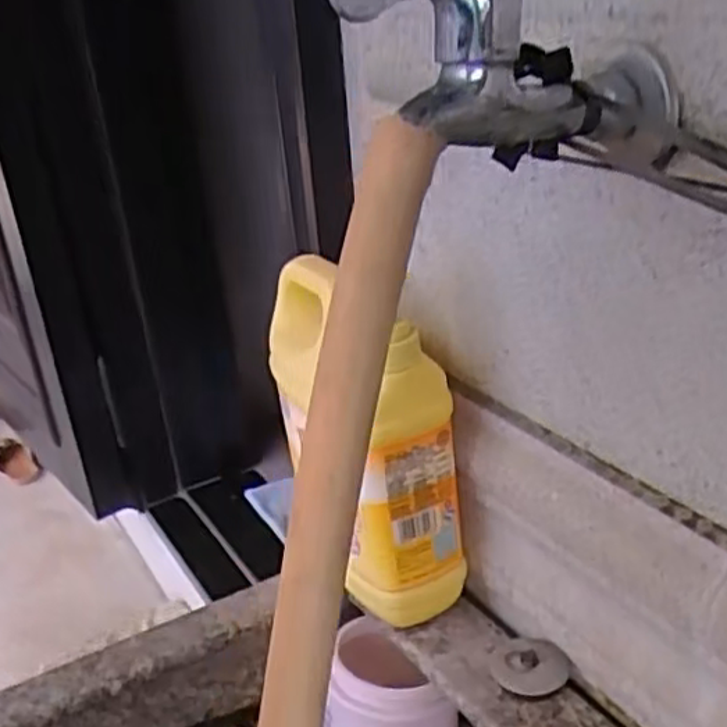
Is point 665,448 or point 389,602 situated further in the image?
point 389,602

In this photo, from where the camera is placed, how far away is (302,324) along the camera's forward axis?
0.549 meters

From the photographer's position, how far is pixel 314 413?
29.2 centimetres

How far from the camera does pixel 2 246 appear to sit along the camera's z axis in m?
1.494

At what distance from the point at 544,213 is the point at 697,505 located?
0.162m

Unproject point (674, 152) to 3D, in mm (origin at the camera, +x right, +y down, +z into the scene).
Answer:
(119, -81, 344)

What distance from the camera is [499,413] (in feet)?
1.717

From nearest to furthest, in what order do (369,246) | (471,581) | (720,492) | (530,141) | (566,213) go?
(369,246), (530,141), (720,492), (566,213), (471,581)

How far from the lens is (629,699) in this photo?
467 mm

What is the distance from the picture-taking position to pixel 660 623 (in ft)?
1.392

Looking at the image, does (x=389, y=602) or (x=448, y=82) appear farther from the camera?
(x=389, y=602)

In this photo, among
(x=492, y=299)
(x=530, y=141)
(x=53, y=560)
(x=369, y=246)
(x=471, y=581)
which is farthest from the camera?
(x=53, y=560)

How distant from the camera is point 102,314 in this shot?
1.452m

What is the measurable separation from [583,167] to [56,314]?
122.9 cm

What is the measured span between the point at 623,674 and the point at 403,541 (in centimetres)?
14.4

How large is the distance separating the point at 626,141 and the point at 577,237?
89 millimetres

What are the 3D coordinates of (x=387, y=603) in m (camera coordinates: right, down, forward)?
(0.015, 0.154, 0.547)

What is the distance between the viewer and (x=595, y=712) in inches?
19.38

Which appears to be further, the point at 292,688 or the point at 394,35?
the point at 394,35

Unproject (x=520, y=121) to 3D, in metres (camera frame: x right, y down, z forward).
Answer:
(0.055, -0.085, 0.316)

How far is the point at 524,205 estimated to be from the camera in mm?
461

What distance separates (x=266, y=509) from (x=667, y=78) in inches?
52.21

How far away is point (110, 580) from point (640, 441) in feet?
5.677
